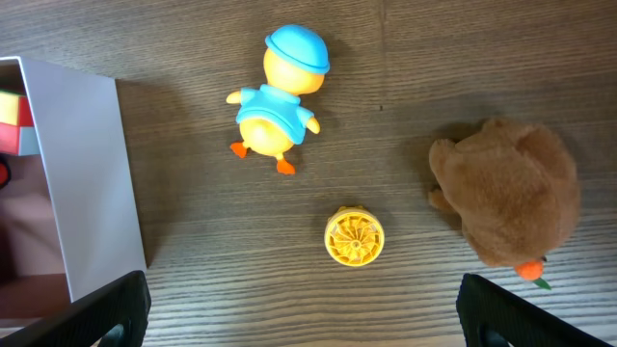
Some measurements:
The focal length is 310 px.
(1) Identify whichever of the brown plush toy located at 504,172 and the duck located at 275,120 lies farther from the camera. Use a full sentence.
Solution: Comparing the brown plush toy located at 504,172 with the duck located at 275,120, the object at greater depth is the duck.
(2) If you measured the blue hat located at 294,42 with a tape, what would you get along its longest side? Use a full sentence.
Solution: Lengthwise, the blue hat located at 294,42 comes in at around 4.6cm.
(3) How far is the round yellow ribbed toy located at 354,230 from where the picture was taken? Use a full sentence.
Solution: The estimated depth of the round yellow ribbed toy located at 354,230 from the camera is 26.7cm.
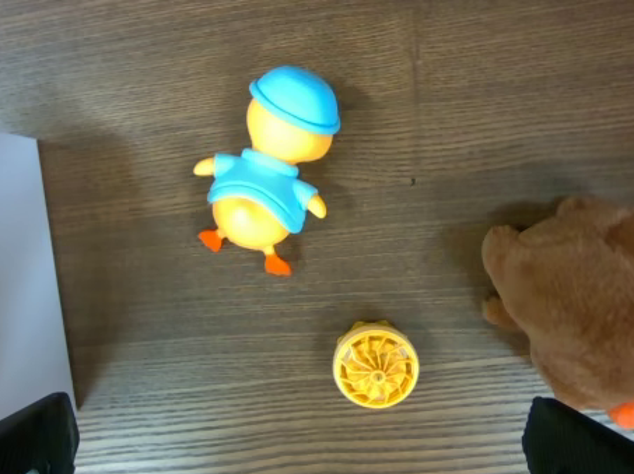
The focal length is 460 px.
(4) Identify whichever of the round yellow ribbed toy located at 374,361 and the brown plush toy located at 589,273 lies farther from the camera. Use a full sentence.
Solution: Comparing the round yellow ribbed toy located at 374,361 with the brown plush toy located at 589,273, the object at greater depth is the round yellow ribbed toy.
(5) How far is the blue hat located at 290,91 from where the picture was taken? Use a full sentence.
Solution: The estimated depth of the blue hat located at 290,91 from the camera is 23.8cm.
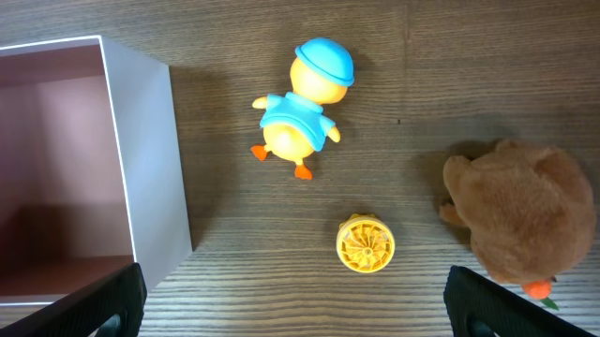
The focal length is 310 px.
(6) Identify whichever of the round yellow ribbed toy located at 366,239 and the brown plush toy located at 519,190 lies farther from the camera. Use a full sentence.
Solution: Comparing the round yellow ribbed toy located at 366,239 with the brown plush toy located at 519,190, the object at greater depth is the round yellow ribbed toy.
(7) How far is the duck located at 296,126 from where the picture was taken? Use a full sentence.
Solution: The estimated depth of the duck located at 296,126 from the camera is 24.0cm.
